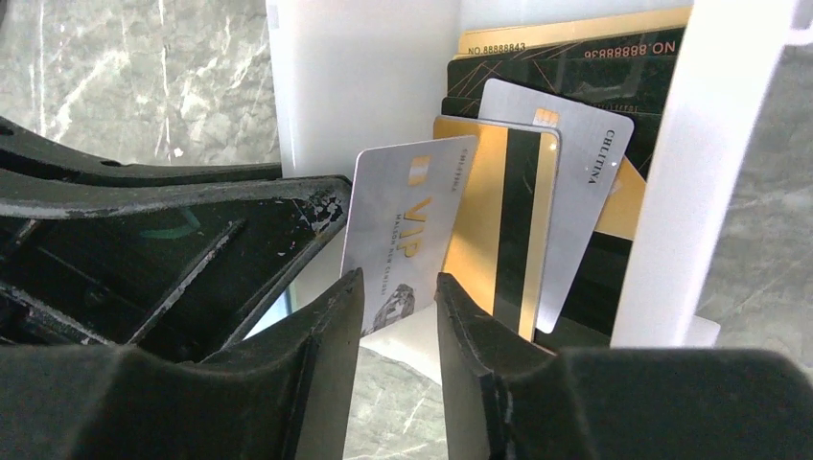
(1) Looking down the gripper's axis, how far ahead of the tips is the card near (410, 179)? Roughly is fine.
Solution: About 0.02 m.
